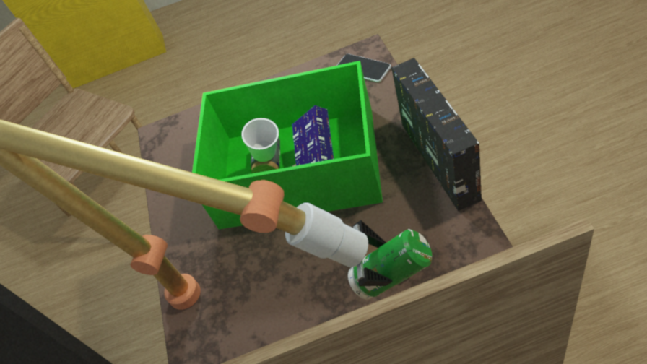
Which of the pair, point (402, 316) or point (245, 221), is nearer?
point (402, 316)

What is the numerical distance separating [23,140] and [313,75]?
715 millimetres

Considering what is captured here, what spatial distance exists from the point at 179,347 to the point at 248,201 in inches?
20.16

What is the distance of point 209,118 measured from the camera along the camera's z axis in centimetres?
146.0

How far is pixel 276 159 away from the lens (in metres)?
1.437

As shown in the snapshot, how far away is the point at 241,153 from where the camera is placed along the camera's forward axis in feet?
5.080

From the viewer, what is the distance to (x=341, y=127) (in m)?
1.522

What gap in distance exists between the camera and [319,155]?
131.5 centimetres

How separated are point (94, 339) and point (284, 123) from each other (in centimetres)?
138.5

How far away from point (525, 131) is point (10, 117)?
214.7cm

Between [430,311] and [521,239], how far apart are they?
1448 mm

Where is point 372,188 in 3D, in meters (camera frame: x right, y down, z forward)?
(0.109, 0.014, 1.308)

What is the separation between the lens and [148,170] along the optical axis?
0.896m

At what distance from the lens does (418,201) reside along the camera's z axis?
1.330 metres

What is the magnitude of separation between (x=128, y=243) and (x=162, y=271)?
0.108 metres

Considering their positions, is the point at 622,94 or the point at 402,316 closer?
the point at 402,316

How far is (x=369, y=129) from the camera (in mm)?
1323

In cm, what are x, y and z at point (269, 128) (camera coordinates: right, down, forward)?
(-12.8, -12.8, 139.4)

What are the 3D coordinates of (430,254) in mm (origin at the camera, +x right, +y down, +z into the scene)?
(187, 127, 1025)

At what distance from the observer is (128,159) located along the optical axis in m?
0.901

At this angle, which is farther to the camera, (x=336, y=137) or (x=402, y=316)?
(x=336, y=137)

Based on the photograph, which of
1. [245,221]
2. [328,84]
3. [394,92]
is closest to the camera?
[245,221]

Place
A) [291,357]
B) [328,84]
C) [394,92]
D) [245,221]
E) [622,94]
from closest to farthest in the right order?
[291,357]
[245,221]
[328,84]
[394,92]
[622,94]
